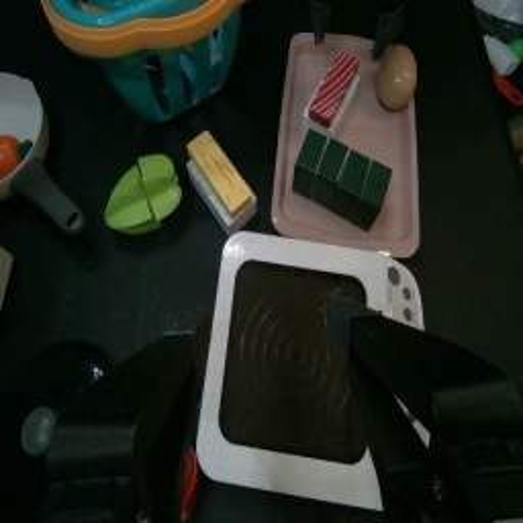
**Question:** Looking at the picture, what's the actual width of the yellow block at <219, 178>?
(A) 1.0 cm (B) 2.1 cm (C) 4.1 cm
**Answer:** C

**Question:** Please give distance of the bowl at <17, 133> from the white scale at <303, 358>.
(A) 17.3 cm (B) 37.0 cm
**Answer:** B

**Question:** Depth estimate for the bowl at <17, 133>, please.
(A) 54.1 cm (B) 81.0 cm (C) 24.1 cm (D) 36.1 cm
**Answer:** D

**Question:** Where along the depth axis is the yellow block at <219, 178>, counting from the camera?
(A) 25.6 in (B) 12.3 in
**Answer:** B

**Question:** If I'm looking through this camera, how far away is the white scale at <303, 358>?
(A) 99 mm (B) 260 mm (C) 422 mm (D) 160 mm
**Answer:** B

